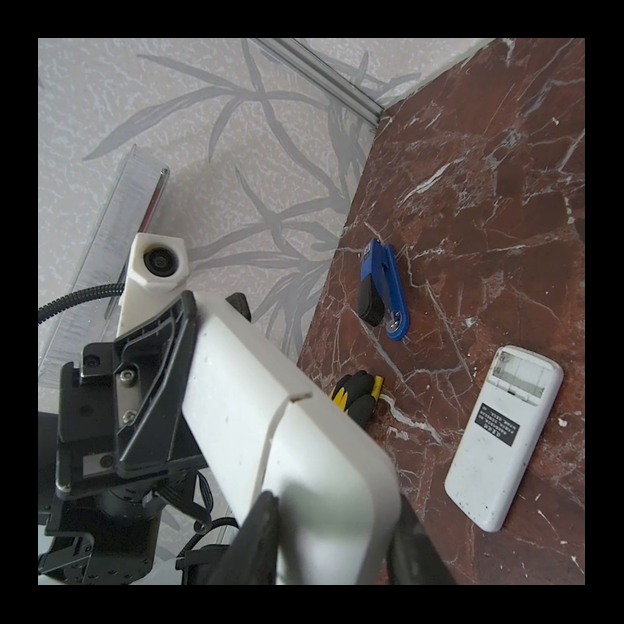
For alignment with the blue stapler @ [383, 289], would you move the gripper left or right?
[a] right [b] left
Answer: a
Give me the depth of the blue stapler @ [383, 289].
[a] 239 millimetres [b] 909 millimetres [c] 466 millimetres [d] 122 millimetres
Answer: c
